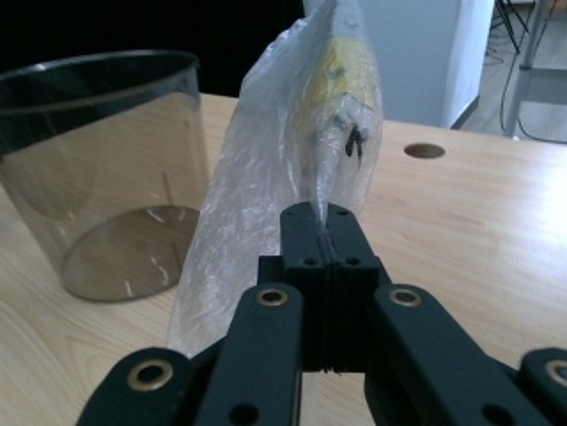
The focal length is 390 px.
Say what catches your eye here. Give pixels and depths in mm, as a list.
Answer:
- cup (96, 167): 237 mm
- bag (305, 160): 137 mm

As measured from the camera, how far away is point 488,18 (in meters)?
2.009

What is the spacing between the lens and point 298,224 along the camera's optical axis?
0.326 feet

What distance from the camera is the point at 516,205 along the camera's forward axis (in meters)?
0.371

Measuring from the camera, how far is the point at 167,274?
0.307 m

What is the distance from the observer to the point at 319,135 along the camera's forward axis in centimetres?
13.1

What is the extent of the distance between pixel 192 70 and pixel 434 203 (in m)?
0.260

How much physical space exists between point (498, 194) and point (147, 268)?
34.1 centimetres

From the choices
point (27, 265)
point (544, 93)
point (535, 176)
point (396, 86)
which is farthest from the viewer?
point (396, 86)

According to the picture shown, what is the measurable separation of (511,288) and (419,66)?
5.495ft

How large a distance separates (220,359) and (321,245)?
4.2 centimetres

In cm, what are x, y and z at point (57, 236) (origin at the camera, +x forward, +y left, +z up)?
(26.8, 15.9, -1.7)

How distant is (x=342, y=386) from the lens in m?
0.223

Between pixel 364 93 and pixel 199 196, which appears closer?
pixel 364 93

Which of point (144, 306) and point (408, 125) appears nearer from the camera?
point (144, 306)

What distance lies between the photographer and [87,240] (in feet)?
0.883

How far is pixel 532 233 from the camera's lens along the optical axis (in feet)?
1.094

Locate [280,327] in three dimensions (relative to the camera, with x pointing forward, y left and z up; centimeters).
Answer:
(6.3, 0.0, -1.9)
